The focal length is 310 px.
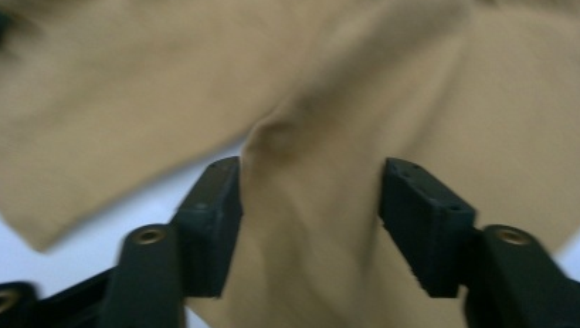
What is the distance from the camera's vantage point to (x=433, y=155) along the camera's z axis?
0.139 meters

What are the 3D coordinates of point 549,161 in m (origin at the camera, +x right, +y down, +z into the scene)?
(0.116, -0.001, 0.138)

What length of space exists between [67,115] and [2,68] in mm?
42

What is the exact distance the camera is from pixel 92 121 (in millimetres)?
135

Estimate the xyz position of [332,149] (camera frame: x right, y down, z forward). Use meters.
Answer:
(0.018, -0.006, 0.128)

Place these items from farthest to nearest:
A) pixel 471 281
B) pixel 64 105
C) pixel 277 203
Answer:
pixel 64 105
pixel 277 203
pixel 471 281

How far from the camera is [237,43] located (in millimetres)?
154

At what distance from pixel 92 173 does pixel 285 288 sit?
8.9 cm

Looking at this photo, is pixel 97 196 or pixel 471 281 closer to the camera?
pixel 471 281

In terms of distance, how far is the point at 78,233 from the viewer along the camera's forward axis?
0.373 feet

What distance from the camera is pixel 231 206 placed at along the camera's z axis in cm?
8.4

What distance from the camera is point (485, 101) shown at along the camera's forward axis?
5.94 inches

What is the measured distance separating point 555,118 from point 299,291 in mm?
145

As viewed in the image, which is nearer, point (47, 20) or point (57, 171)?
point (57, 171)

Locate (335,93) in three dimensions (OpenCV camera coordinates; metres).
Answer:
(0.020, -0.031, 0.134)

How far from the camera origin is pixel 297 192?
0.381ft

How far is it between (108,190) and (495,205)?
15.9 cm

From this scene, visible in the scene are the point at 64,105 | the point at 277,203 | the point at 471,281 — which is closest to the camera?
the point at 471,281

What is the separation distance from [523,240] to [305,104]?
8.5 cm

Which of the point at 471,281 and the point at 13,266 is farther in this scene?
the point at 13,266

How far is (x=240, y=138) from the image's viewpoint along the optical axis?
0.130 m

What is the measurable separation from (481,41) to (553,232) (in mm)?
100

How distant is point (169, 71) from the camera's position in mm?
147
